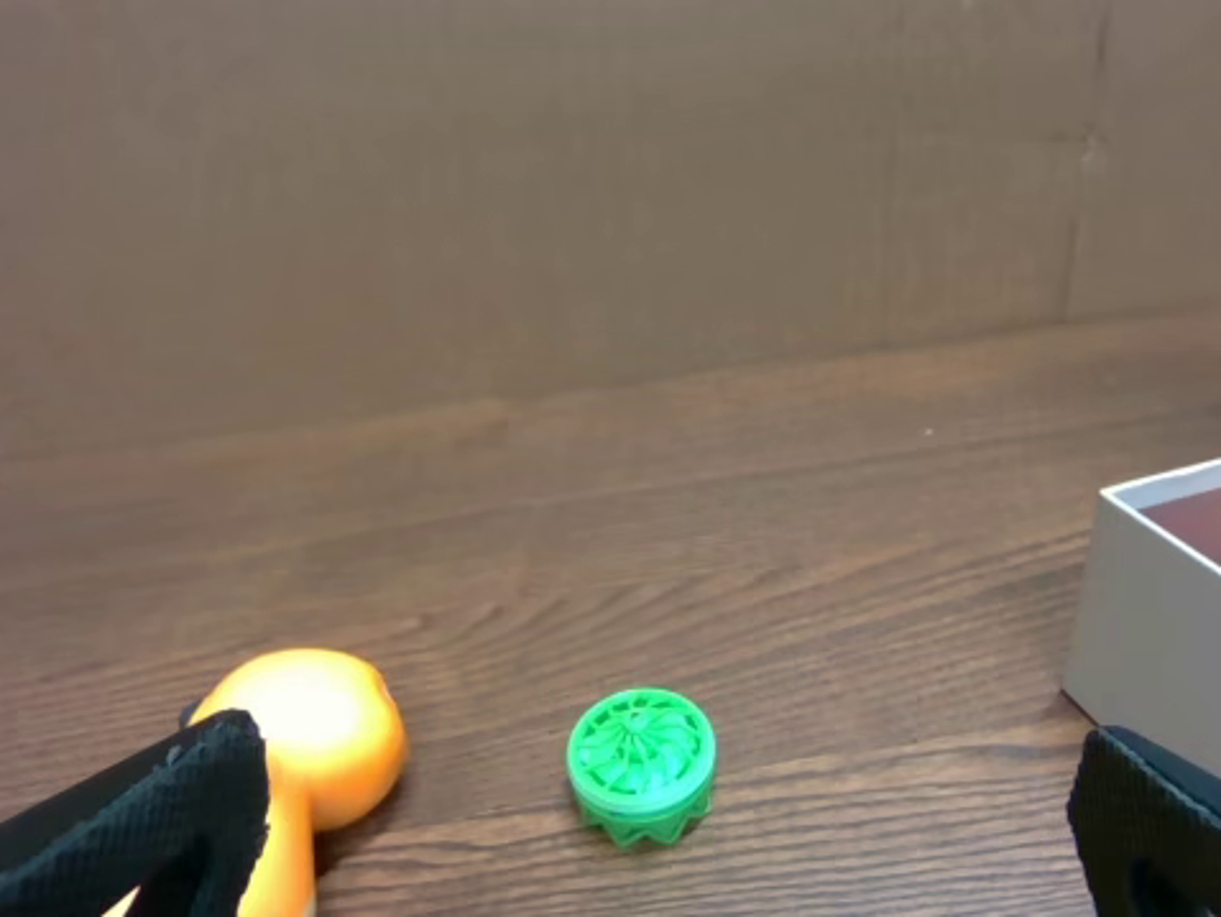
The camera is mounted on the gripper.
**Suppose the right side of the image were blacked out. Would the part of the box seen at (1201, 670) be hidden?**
yes

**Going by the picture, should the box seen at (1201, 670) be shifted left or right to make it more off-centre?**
right

